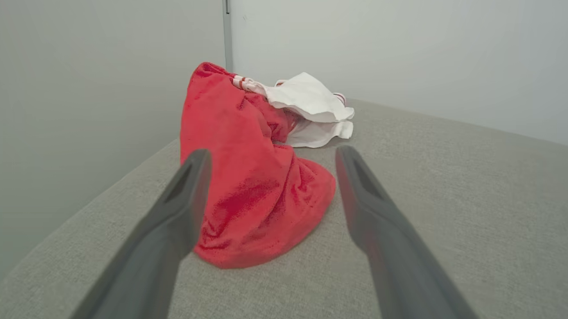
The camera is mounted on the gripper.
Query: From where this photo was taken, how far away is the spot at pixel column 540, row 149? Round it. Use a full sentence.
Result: From the viewpoint of this photo, the spot at pixel column 540, row 149 is 0.40 meters away.
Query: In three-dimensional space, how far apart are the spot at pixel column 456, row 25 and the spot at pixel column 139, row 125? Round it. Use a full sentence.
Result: Going straight from the spot at pixel column 456, row 25 to the spot at pixel column 139, row 125 covers 0.62 meters.
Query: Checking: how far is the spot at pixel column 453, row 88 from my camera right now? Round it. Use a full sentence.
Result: The spot at pixel column 453, row 88 sits 0.61 meters from the camera.
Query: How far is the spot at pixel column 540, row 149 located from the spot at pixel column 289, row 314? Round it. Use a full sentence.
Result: Taking depth into account, the spot at pixel column 540, row 149 and the spot at pixel column 289, row 314 are 0.39 meters apart.
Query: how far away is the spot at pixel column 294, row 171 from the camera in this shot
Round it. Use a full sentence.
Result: From the viewpoint of this photo, the spot at pixel column 294, row 171 is 0.29 meters away.
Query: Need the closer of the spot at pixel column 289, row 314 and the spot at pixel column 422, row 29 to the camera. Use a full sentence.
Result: Of the spot at pixel column 289, row 314 and the spot at pixel column 422, row 29, the lower depth value goes to the spot at pixel column 289, row 314.
